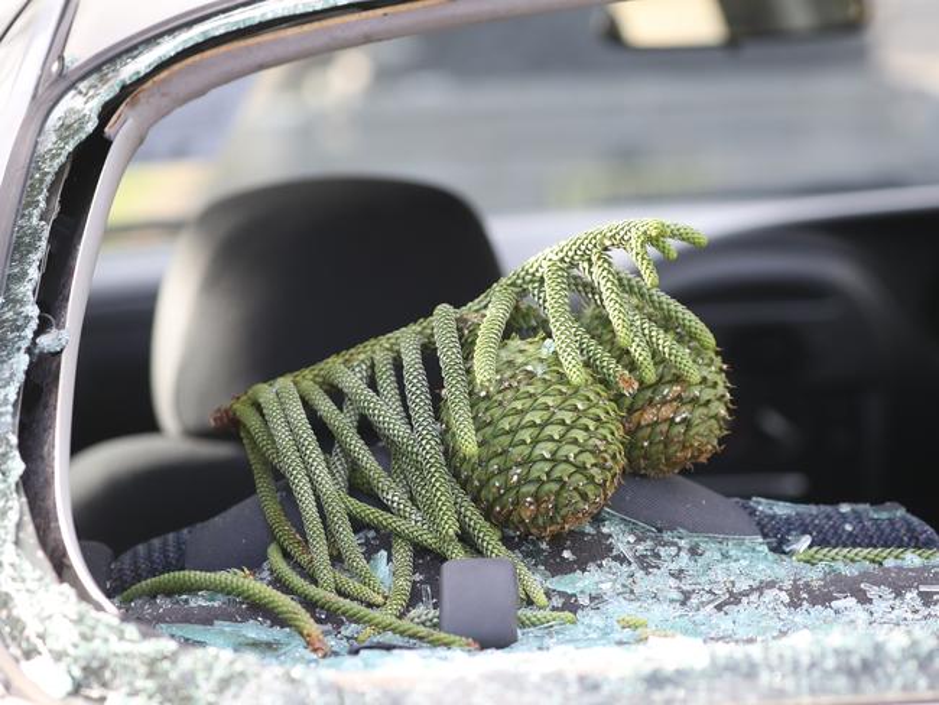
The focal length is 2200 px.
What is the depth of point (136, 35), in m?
1.246
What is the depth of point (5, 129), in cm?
124.3
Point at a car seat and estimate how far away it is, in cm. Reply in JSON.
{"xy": [267, 328], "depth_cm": 192.6}
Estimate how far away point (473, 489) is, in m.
1.296
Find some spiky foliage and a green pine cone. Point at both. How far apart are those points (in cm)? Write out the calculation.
Spiky foliage: pixel (473, 419), depth: about 129.0 cm
Green pine cone: pixel (541, 444), depth: about 127.1 cm
Offset across the image: about 4.1 cm
Depth offset = 129.0 - 127.1 = 1.9 cm
Straight-line distance = sqrt(offset across the image^2 + depth offset^2) = sqrt(4.1^2 + 1.9^2) = 4.5 cm
